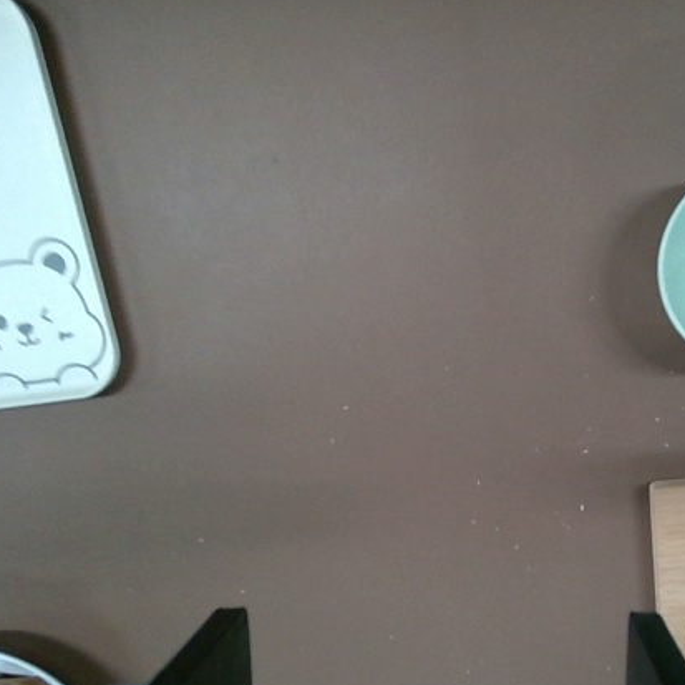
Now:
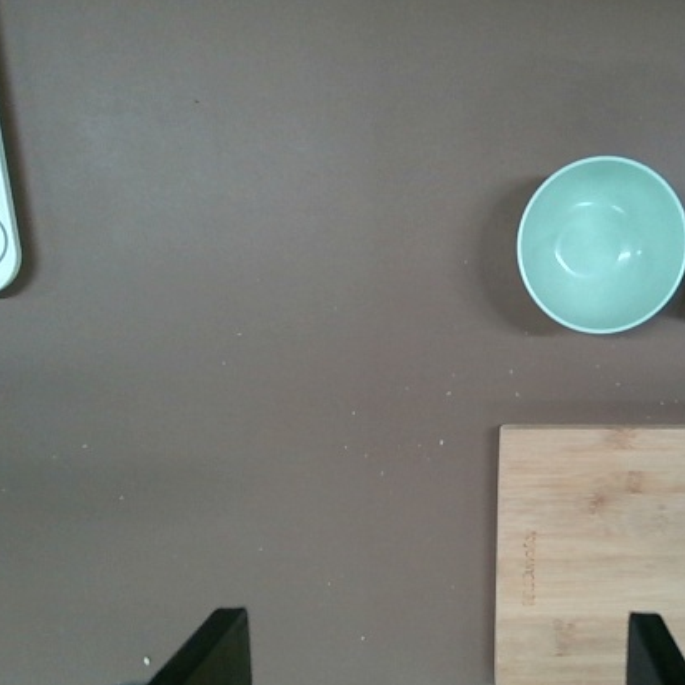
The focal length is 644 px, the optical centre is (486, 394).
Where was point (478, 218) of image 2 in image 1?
[601, 245]
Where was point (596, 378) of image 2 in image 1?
out of view
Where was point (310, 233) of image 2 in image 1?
[411, 287]
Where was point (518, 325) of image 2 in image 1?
[661, 365]
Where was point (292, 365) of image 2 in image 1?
[406, 436]
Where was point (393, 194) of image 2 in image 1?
[500, 231]
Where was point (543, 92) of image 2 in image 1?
[666, 84]
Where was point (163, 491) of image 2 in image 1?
[284, 582]
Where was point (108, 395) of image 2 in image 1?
[218, 485]
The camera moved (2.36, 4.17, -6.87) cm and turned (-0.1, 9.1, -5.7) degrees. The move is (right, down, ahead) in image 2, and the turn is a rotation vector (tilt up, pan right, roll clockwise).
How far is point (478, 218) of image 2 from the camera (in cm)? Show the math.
Match in image 1: (601, 245)
Lens distortion: small
With the camera's turn undone = (601, 245) rotated by (0.1, -9.1, 5.7) degrees = (512, 253)
Disparity in y = 253 - 218 = 35 px
Pixels from centre = 253 - 394 = -141 px
Depth = (focal length · move down - pixels from centre · move ahead) / disparity = (644 · 4.17 - (-141) · (-6.87)) / 35 = (2685.48 - 968.67) / 35 = 1716.81 / 35 = 49.1 cm
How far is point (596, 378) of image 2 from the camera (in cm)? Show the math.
Match in image 1: out of view, so can't triangulate
Depth ≈ 51.6 cm
